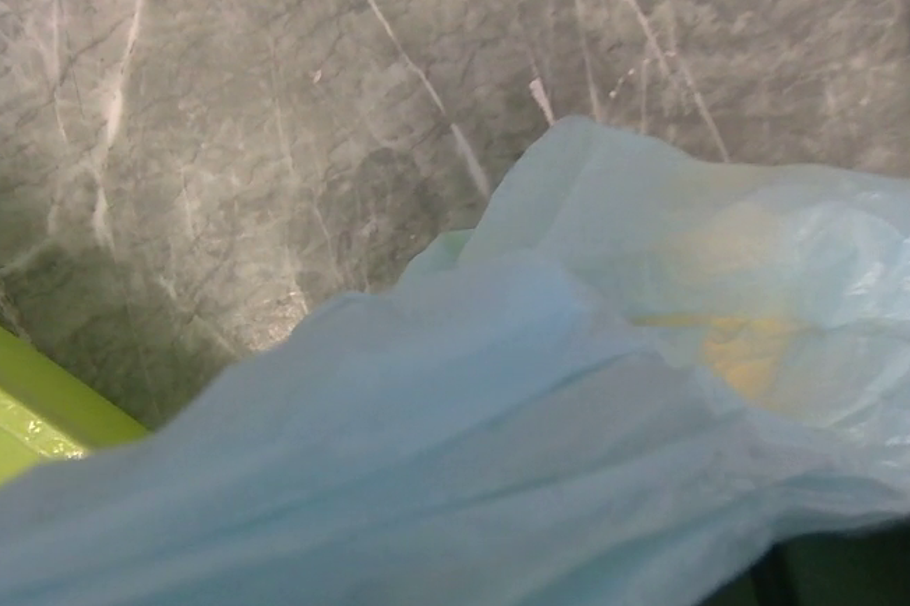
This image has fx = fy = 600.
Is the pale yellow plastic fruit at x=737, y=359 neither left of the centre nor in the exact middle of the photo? yes
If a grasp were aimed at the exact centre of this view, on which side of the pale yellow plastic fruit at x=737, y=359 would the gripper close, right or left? left
